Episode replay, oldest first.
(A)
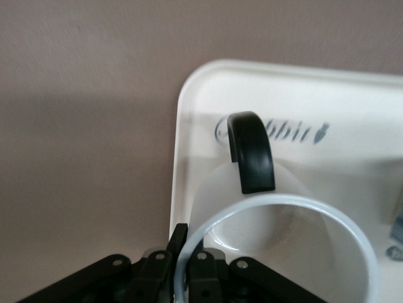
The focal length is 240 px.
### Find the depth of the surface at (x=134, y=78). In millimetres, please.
191

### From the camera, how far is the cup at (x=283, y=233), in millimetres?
195

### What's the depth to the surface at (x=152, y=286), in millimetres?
89

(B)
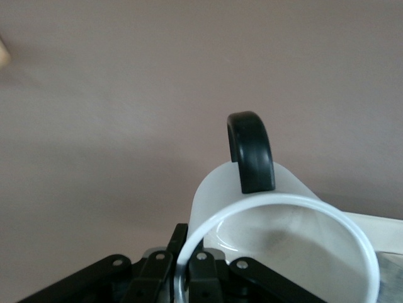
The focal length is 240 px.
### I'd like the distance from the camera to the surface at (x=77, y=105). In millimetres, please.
407

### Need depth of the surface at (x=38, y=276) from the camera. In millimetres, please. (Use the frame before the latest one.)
245

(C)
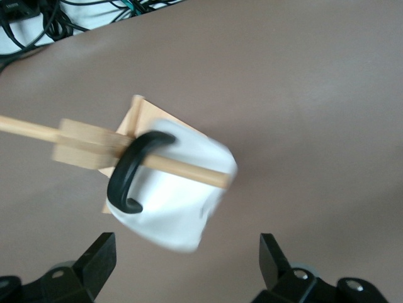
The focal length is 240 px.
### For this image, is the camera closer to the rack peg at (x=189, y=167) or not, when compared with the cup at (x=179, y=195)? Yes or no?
yes

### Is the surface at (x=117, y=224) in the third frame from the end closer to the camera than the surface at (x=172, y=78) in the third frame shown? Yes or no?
yes

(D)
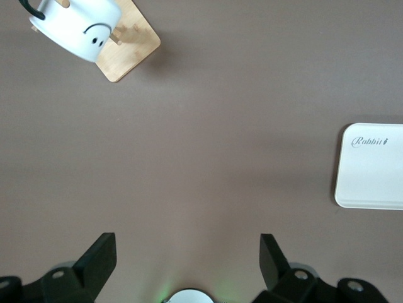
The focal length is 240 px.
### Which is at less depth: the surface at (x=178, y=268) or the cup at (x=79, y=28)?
cup at (x=79, y=28)

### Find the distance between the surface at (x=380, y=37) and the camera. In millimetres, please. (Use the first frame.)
172

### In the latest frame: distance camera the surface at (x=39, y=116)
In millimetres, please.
632

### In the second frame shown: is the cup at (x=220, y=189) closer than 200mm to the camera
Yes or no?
yes

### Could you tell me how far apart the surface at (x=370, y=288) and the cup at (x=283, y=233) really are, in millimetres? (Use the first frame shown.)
79

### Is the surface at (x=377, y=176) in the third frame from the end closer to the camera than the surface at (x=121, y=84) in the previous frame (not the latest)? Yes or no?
yes

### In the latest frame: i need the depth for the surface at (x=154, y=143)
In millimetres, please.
633

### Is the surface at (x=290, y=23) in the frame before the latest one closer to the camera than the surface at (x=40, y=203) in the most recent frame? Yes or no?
yes

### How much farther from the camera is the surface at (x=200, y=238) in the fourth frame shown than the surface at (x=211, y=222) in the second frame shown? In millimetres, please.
565

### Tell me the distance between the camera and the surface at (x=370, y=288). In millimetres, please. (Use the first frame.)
117

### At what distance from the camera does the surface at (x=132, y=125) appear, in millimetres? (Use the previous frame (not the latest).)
461

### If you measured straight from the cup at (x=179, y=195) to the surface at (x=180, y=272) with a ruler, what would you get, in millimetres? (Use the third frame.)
351

